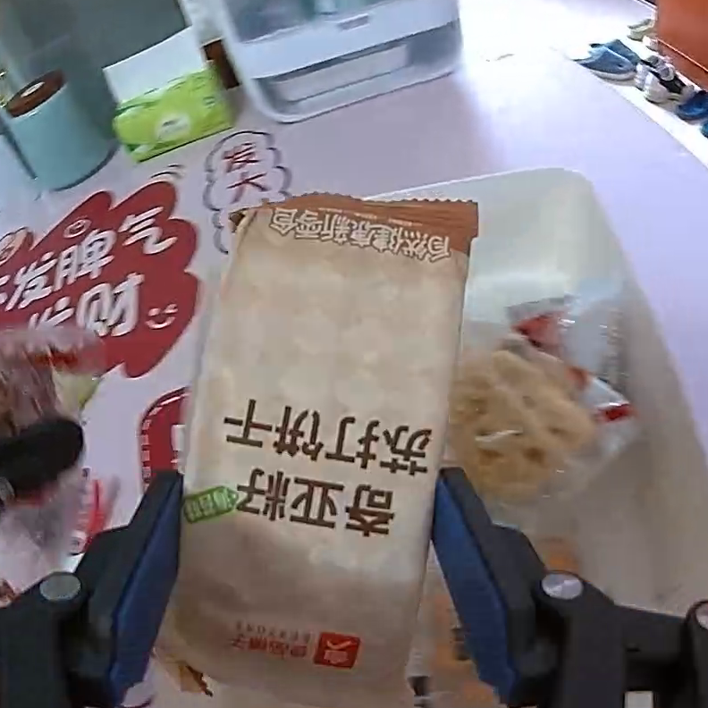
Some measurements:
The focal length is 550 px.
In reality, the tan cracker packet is 0.055 m wide.
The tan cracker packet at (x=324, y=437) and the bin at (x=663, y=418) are 0.195 m apart.
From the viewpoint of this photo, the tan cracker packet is 0.113 m away.
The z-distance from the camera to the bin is 0.217 m.
